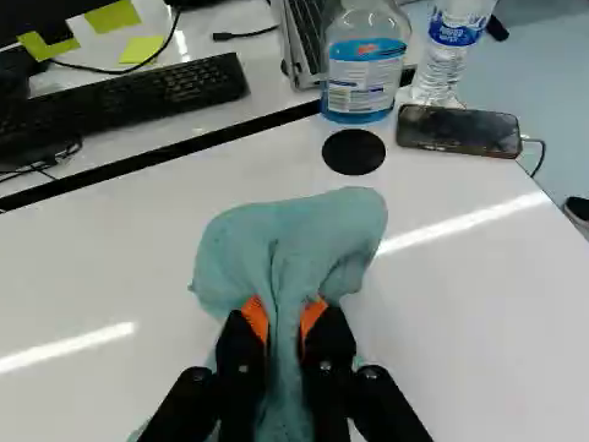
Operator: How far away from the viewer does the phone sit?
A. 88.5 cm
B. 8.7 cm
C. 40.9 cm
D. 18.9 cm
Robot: C
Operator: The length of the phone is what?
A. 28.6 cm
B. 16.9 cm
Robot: B
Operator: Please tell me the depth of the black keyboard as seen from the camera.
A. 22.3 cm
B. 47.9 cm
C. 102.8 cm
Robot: B
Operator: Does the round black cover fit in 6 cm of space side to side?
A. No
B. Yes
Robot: A
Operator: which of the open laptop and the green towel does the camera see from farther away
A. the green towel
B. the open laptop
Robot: B
